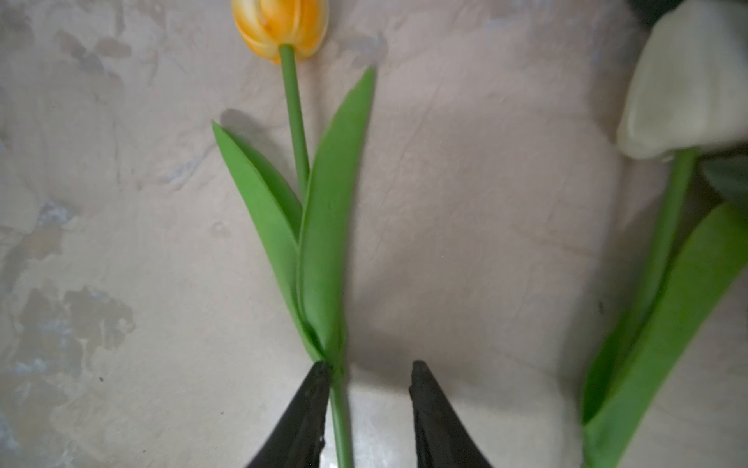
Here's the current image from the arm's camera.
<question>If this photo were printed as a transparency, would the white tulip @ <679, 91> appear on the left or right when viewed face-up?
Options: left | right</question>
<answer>right</answer>
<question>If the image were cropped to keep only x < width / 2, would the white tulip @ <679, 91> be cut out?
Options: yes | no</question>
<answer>yes</answer>
